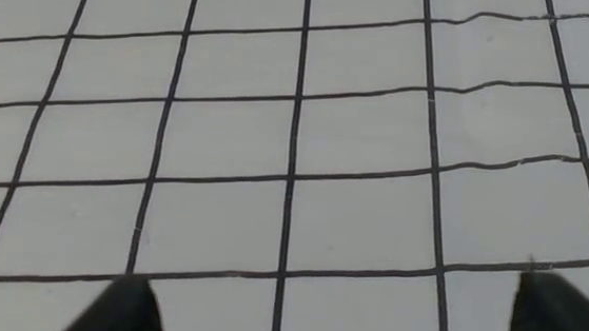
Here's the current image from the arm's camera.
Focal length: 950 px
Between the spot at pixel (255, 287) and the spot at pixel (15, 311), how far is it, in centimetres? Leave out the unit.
7.3
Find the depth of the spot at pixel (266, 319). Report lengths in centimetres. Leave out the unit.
28.1
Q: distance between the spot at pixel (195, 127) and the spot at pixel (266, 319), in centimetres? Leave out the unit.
8.7
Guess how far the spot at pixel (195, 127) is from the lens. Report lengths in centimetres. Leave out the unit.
34.0
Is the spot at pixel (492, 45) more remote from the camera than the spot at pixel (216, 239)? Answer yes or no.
Yes.
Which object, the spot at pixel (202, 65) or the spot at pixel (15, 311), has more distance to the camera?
spot at pixel (202, 65)
